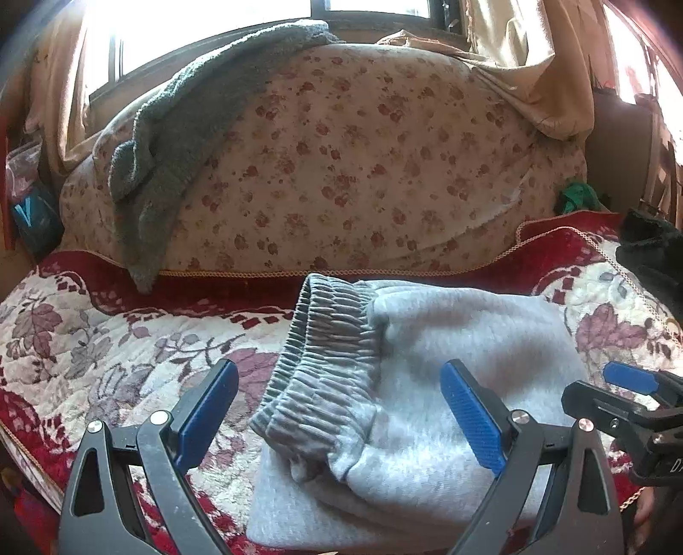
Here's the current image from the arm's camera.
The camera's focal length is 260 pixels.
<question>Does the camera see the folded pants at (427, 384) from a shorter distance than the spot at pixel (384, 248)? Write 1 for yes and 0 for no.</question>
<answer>1</answer>
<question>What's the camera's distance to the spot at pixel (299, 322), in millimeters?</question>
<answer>195 millimeters.</answer>
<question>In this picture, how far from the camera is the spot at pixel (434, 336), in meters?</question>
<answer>0.149 meters.</answer>
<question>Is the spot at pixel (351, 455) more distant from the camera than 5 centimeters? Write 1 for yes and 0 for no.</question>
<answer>1</answer>
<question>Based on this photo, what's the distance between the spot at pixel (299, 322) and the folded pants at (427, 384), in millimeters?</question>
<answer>102 millimeters.</answer>
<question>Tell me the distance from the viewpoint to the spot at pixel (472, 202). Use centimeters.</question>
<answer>48.1 centimeters.</answer>
